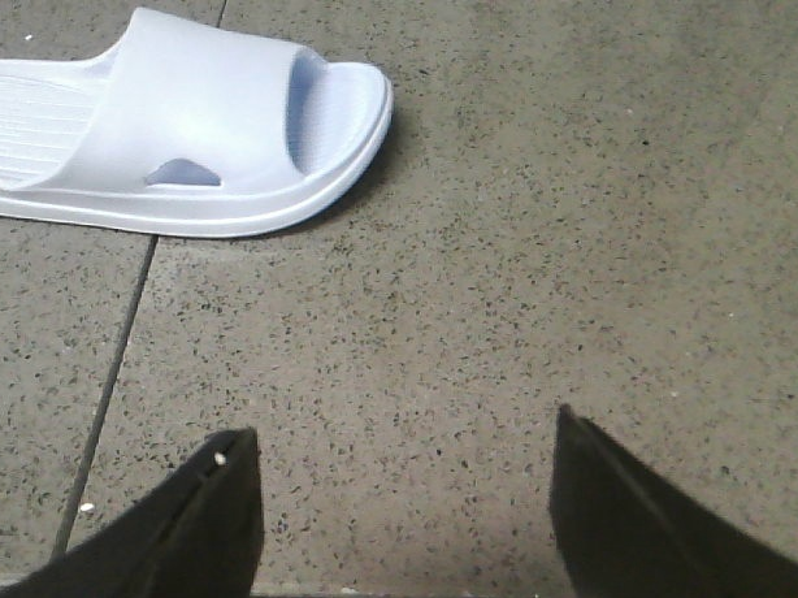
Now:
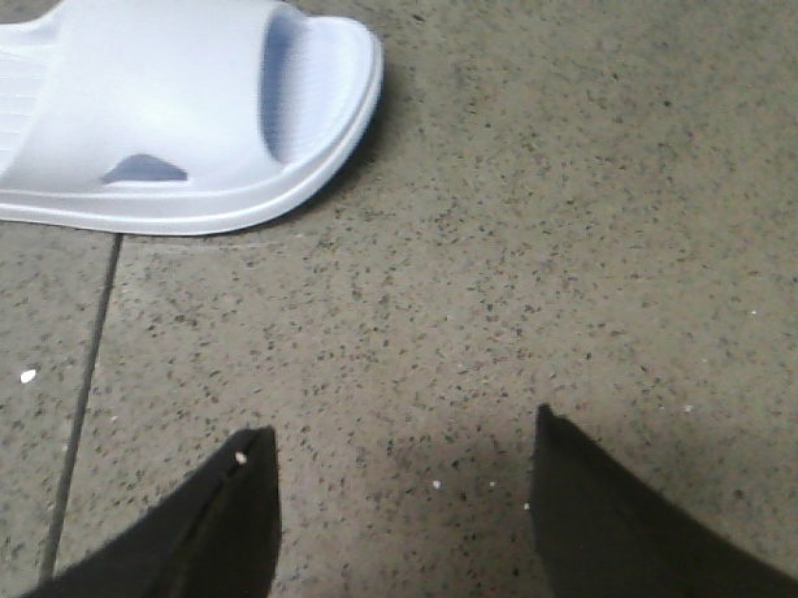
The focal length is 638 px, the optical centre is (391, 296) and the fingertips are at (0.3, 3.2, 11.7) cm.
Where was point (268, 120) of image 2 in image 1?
[292, 138]
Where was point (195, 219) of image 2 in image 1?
[224, 221]
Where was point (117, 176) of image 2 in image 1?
[158, 178]
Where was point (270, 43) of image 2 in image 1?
[295, 80]
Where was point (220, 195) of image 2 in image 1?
[248, 199]
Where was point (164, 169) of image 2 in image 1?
[200, 174]
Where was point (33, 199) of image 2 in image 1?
[80, 199]
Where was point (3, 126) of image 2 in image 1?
[55, 143]
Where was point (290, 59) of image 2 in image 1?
[311, 96]
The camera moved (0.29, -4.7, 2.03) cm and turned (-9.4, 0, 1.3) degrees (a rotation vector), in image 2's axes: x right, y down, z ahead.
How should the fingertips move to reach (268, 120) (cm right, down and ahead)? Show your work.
In image 1: (292, 138)
Lens distortion: small
With the camera's turn undone = (292, 138) rotated by (9.4, 0, -1.3) degrees = (281, 24)
Parallax in y = 24 - 120 = -96 px
Pixels from centre = 24 - 296 = -272 px
Depth = (focal length · move down - pixels from centre · move ahead) / parallax = (638 · (-4.7) - (-272) · 2.03) / (-96) = (-2998.6 - (-552.16)) / (-96) = -2446.44 / (-96) = 25.5 cm
Right of the camera = (x - centre x) · depth / focal length = (268 - 391) · 25.5 / 638 = -4.9 cm
Down from the camera = (y - centre y) · depth / focal length = (120 - 296) · 25.5 / 638 = -7.0 cm
From the fingertips = (right, down, depth) - fingertips = (-4.9, -7.0, 25.5) - (0.3, 3.2, 11.7) = (-5.2, -10.2, 13.8) cm
Is that point where the fingertips would close? no
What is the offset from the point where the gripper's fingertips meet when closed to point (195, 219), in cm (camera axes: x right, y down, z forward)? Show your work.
In image 1: (224, 221)
Lens distortion: small
With the camera's turn undone = (224, 221) rotated by (9.4, 0, -1.3) degrees = (216, 116)
Parallax in y = 116 - 219 = -103 px
Pixels from centre = 116 - 296 = -180 px
Depth = (focal length · move down - pixels from centre · move ahead) / parallax = (638 · (-4.7) - (-180) · 2.03) / (-103) = (-2998.6 - (-365.4)) / (-103) = -2633.2 / (-103) = 25.6 cm
Right of the camera = (x - centre x) · depth / focal length = (195 - 391) · 25.6 / 638 = -7.9 cm
Down from the camera = (y - centre y) · depth / focal length = (219 - 296) · 25.6 / 638 = -3.1 cm
From the fingertips = (right, down, depth) - fingertips = (-7.9, -3.1, 25.6) - (0.3, 3.2, 11.7) = (-8.2, -6.3, 13.9) cm
Is that point where the fingertips would close? no
